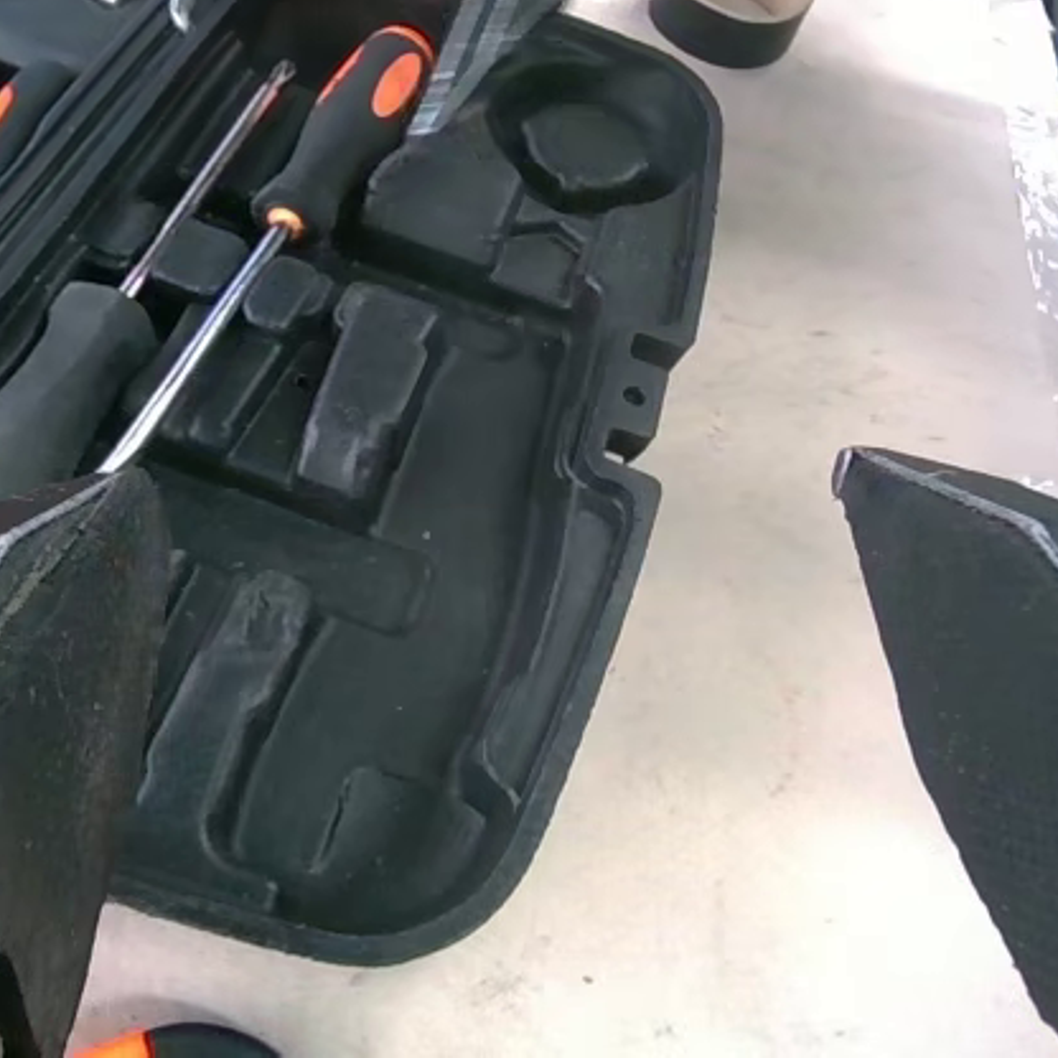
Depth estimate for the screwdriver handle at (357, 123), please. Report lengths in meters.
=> 0.238 m
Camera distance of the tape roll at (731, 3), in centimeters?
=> 32.4 cm
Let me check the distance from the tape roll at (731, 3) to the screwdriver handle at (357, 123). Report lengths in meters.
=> 0.162 m
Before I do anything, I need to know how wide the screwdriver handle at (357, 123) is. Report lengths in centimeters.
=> 2.0 cm
